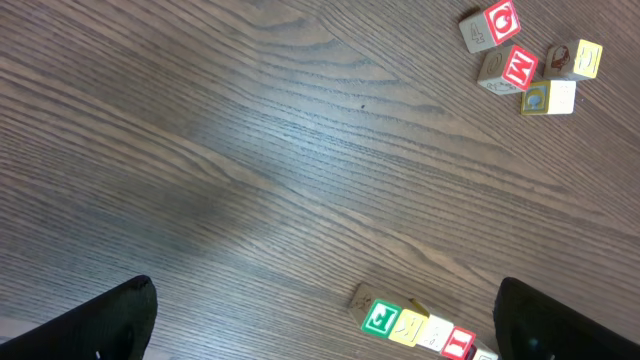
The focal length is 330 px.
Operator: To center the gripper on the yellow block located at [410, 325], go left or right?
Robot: right
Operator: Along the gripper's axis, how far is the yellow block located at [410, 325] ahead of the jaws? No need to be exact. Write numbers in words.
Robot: thirteen centimetres
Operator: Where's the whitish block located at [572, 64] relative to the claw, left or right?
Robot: right
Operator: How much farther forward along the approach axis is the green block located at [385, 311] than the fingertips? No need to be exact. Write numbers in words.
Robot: thirteen centimetres
